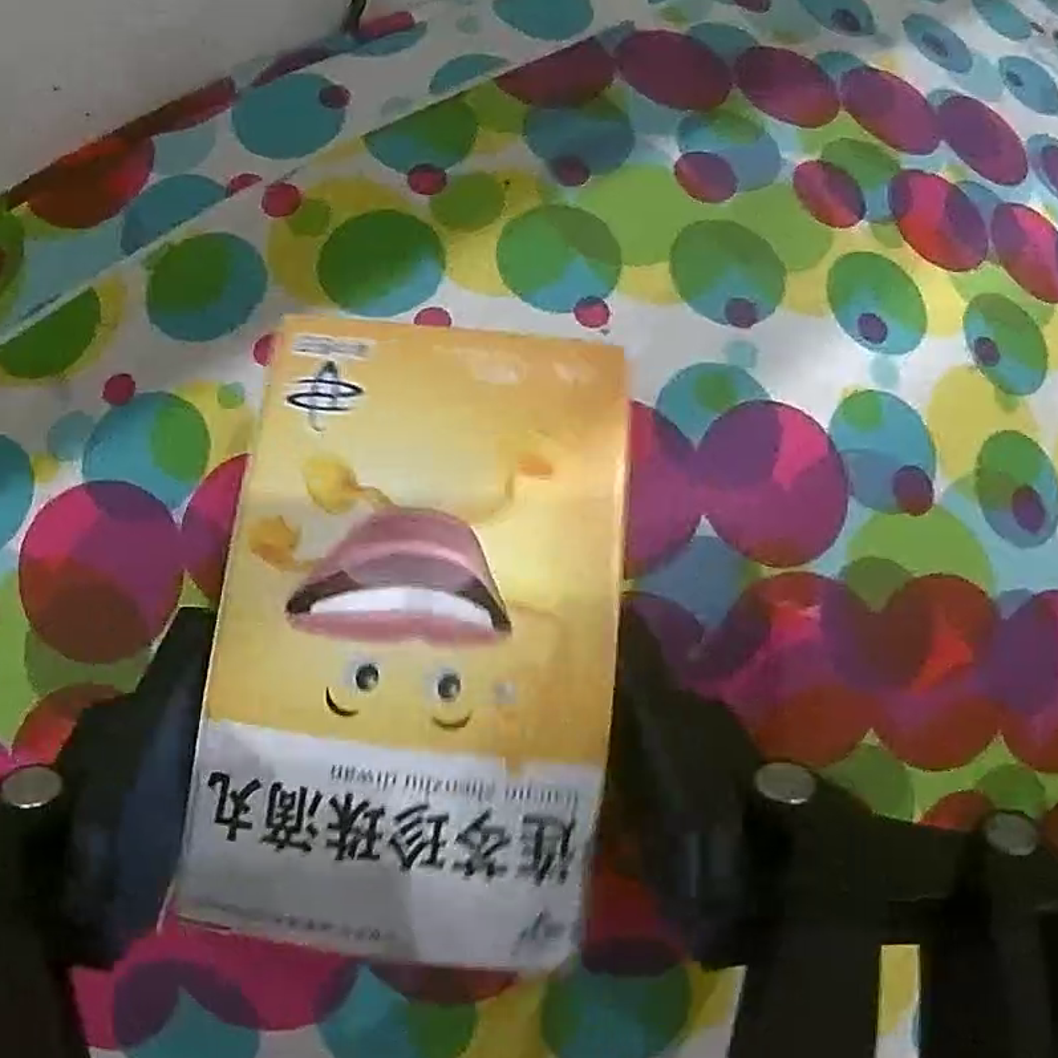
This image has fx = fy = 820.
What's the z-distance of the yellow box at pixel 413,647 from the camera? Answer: Approx. 0.101 metres.
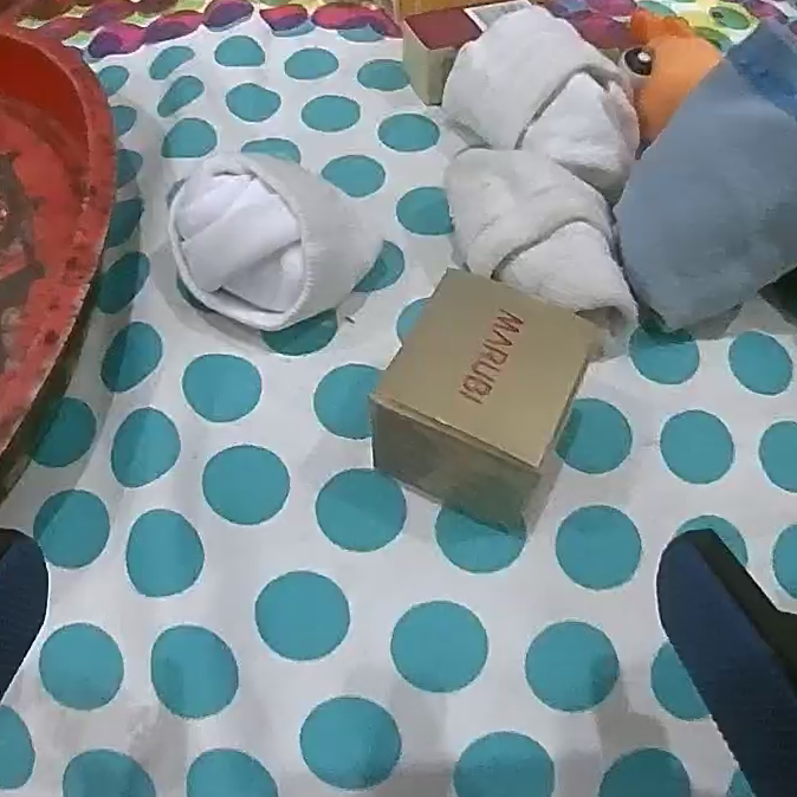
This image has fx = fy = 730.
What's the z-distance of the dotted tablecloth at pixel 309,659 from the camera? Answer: Approx. 0.173 metres.
